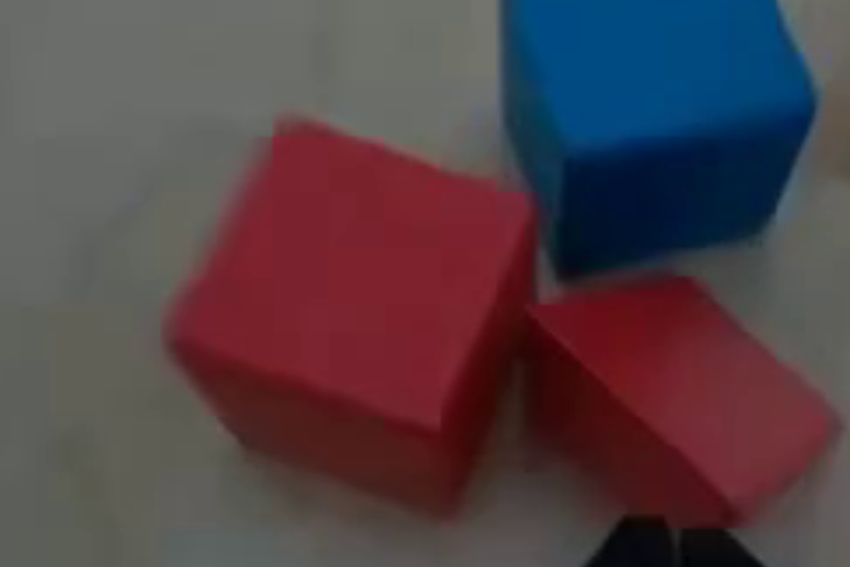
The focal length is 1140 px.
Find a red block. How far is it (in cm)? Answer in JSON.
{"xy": [348, 320], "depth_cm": 11.2}
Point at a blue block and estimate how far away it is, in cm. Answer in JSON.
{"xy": [659, 75], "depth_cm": 12.5}
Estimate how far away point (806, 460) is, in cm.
12.3
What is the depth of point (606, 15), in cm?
12.8
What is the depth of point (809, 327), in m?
0.147
